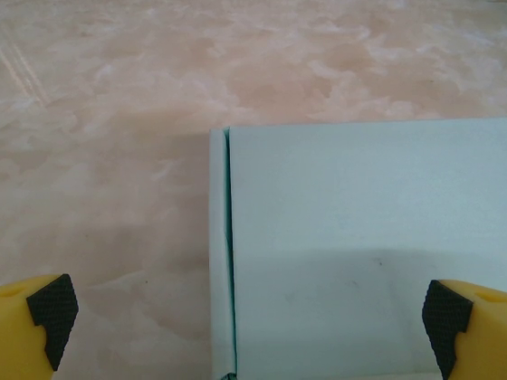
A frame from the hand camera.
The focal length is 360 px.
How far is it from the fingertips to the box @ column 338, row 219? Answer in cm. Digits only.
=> 5.1
